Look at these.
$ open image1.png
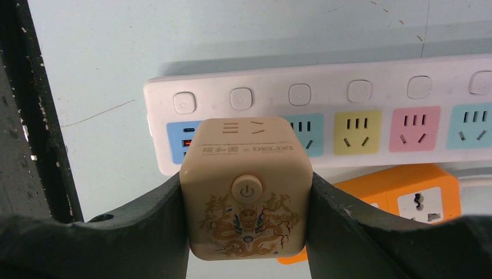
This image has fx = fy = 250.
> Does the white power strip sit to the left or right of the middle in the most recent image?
right
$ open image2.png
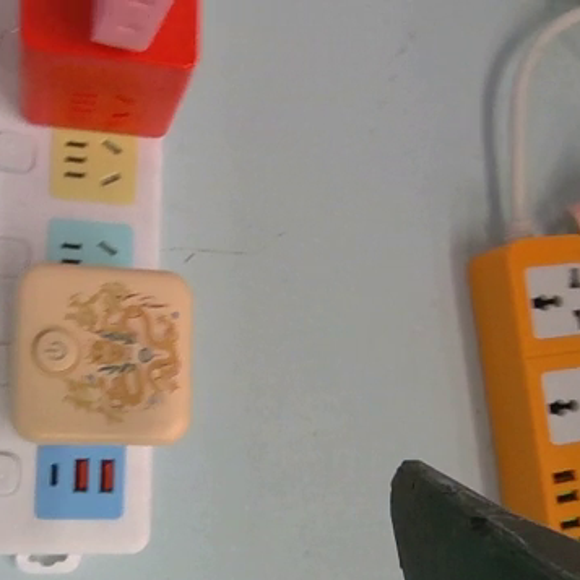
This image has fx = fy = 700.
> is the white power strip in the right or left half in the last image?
left
